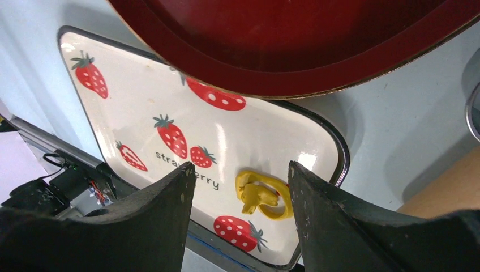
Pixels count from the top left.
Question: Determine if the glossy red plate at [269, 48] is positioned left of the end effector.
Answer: no

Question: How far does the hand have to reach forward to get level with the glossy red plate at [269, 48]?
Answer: 8.2 cm in the pointing direction.

